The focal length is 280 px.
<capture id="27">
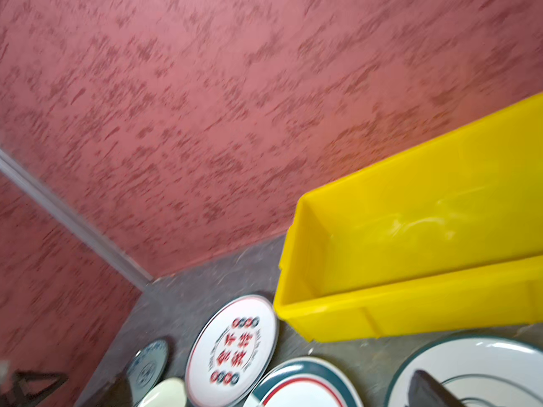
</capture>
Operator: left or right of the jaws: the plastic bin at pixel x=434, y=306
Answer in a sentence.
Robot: The plastic bin at pixel x=434, y=306 lies to the gripper's right.
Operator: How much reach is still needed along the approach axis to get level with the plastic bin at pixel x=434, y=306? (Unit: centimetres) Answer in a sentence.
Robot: The forward offset of the plastic bin at pixel x=434, y=306 from the gripper's fingertips along the tool axis is 16.2 cm.
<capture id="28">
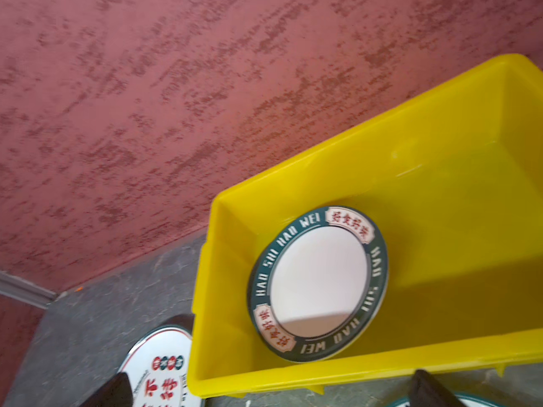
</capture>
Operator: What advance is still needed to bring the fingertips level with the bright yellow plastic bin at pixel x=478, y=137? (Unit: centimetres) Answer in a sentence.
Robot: The fingertips would draw even with the bright yellow plastic bin at pixel x=478, y=137 after a forward move of 26.5 cm.
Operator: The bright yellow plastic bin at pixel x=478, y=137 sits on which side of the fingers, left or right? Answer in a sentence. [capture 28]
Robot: For alignment with the bright yellow plastic bin at pixel x=478, y=137, the direction of travel is right.
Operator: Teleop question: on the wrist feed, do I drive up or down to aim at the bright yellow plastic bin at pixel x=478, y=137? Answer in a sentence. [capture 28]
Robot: In image space, the end effector points at the bright yellow plastic bin at pixel x=478, y=137 after moving up.
